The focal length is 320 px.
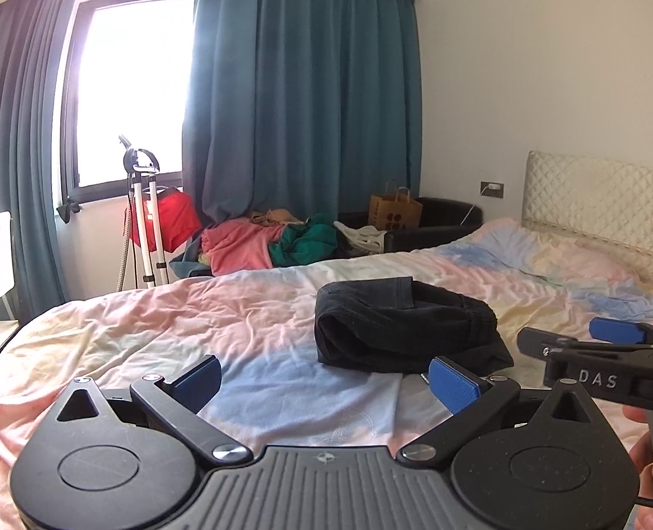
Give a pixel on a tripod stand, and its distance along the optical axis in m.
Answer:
(140, 216), 1.142 m

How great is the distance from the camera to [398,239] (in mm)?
1424

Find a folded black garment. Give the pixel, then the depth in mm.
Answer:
[403, 324], 476 mm

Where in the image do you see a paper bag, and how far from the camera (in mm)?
(394,212), 1910 mm

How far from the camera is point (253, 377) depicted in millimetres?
447

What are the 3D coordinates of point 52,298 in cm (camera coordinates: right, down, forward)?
(-156.5, 16.5, 133.7)

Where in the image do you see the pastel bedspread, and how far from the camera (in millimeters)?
(150,322), 589 millimeters

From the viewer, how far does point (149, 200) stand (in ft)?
4.32

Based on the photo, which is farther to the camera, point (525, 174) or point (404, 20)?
point (404, 20)

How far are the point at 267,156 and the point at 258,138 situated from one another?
12.0 centimetres

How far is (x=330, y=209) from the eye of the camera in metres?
1.97

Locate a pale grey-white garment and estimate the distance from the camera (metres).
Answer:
(366,238), 1.741 metres

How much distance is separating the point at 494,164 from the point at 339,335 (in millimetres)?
1597

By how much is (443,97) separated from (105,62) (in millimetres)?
2179

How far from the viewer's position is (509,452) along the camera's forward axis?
0.05 meters

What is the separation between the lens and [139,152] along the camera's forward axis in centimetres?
114.0

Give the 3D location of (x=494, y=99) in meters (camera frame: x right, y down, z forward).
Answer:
(0.946, -0.951, 1.471)

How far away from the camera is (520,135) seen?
1.38 metres

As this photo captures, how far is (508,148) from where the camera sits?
4.828 ft

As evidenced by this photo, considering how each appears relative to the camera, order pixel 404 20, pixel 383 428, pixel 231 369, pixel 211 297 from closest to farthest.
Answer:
pixel 383 428 → pixel 231 369 → pixel 211 297 → pixel 404 20

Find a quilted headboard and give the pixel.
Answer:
(600, 205)

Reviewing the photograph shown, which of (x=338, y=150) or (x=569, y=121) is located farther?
(x=338, y=150)

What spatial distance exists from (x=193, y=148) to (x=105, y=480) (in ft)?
5.88
